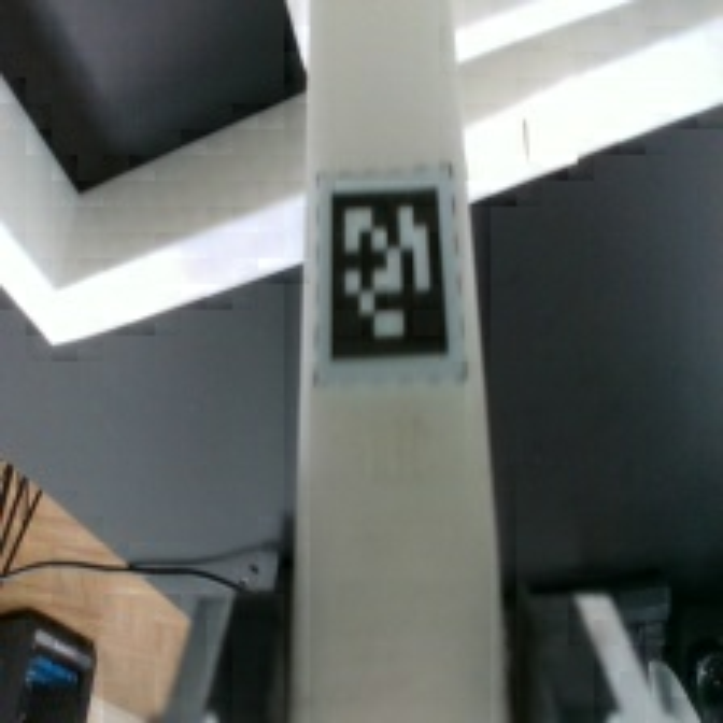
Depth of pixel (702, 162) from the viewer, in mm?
About 212 mm from the camera.
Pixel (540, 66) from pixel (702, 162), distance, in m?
0.101 m
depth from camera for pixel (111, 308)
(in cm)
Around 21.7 cm.
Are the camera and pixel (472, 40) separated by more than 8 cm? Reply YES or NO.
YES
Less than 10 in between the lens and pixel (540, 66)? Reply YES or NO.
YES
